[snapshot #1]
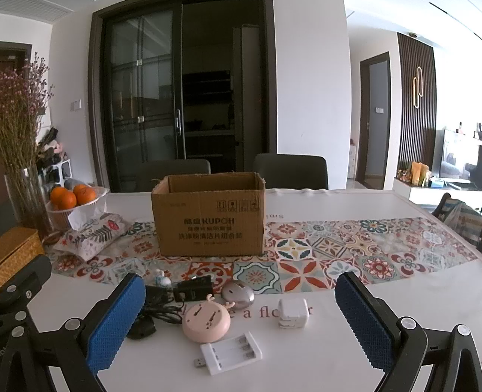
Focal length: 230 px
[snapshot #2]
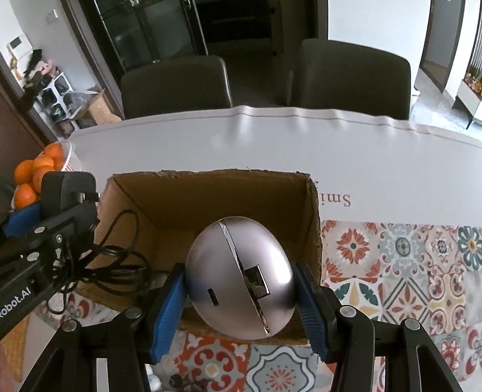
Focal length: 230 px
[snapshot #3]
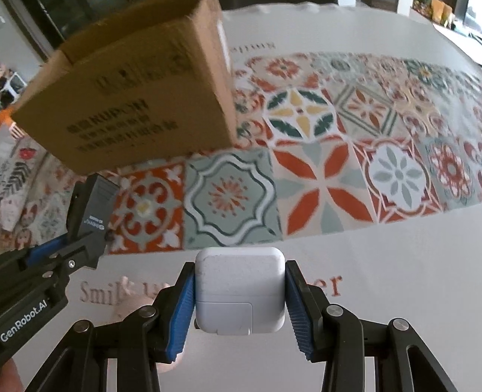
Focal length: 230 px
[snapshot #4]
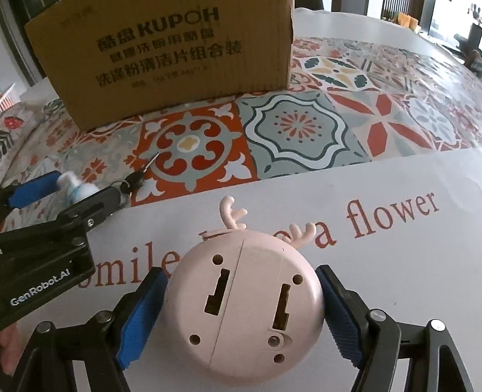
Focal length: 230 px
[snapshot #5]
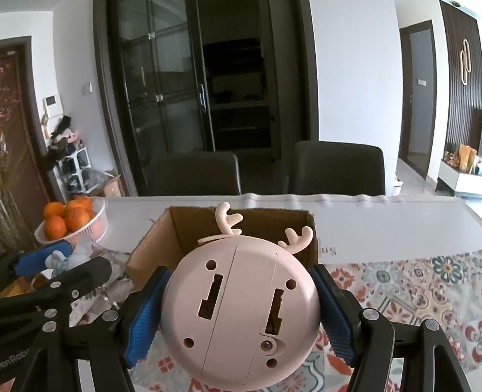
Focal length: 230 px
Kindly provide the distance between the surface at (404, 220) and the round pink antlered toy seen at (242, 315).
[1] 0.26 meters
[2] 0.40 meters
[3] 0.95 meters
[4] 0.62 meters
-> 4
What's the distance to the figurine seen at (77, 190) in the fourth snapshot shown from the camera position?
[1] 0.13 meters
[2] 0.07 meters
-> 1
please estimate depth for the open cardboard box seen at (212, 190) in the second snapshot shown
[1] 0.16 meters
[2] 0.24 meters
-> 2
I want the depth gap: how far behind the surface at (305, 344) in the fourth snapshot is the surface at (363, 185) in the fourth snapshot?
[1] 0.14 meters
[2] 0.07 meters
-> 2
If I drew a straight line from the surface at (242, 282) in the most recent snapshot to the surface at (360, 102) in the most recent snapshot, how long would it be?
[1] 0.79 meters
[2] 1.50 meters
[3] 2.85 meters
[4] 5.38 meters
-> 2
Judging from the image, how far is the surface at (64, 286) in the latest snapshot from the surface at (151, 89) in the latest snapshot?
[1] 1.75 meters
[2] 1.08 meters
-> 1
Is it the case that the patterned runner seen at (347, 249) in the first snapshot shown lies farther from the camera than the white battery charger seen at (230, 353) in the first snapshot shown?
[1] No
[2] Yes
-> 2
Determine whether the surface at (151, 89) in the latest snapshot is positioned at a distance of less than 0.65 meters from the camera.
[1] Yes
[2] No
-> 2
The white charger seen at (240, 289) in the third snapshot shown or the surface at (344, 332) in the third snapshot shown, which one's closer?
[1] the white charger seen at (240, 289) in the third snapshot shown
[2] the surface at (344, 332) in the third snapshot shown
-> 2
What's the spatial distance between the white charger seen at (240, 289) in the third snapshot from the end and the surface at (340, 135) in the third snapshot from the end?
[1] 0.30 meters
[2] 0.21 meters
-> 2
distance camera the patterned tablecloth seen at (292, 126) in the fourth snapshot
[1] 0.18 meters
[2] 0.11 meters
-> 1
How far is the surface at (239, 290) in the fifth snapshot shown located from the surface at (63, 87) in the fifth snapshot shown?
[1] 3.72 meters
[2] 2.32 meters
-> 2
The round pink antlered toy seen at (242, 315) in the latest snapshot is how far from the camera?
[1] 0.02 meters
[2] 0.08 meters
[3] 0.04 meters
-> 2
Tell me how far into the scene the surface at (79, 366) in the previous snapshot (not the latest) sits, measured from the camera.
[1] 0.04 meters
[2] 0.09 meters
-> 2
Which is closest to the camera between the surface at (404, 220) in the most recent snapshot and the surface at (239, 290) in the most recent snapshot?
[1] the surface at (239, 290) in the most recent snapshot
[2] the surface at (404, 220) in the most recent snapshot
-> 1
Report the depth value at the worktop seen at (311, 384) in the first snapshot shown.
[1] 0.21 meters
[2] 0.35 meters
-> 1
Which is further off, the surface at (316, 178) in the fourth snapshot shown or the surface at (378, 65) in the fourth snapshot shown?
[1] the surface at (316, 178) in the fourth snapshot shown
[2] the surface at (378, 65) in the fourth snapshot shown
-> 2
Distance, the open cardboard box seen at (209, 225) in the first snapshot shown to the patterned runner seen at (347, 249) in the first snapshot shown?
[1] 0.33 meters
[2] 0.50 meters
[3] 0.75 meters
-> 1
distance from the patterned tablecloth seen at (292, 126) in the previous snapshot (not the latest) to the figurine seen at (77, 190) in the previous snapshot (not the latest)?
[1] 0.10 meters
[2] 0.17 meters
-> 2
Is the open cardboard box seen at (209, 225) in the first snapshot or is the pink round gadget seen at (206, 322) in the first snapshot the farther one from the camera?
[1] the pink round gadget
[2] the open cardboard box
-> 2
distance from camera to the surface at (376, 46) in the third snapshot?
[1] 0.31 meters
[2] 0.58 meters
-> 1
